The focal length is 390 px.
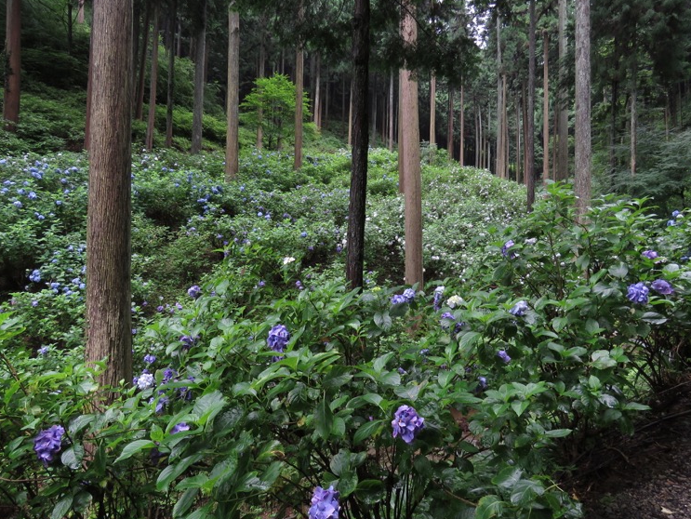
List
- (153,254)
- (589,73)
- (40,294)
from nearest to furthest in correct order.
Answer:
(40,294)
(153,254)
(589,73)

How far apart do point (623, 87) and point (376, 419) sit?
1720 centimetres

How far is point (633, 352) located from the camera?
2.36 meters

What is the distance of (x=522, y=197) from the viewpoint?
42.3 feet

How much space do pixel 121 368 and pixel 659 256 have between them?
148 inches

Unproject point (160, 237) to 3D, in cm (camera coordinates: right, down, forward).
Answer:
(-326, -39, 696)

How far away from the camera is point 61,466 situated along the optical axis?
1291mm

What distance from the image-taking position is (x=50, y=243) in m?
5.58

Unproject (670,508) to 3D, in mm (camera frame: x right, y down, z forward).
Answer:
(1399, 1070, 1655)

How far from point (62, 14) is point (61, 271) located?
21381mm

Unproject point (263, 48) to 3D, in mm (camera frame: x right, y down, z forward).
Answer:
(-4507, -11669, 21658)

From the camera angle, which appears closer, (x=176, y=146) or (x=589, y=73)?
(x=589, y=73)

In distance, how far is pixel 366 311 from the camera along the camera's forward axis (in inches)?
71.4

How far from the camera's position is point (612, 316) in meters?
1.76

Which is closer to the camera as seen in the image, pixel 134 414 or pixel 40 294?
pixel 134 414

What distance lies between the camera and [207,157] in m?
12.4

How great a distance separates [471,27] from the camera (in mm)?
7378

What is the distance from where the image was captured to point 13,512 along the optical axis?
2.52m

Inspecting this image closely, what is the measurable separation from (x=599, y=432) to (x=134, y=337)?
4272 millimetres

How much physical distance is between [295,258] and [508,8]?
3.27 m

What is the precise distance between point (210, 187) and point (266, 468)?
8.29 meters

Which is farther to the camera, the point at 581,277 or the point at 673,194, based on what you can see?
the point at 673,194

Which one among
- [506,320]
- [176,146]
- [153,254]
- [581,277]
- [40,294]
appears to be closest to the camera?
[506,320]
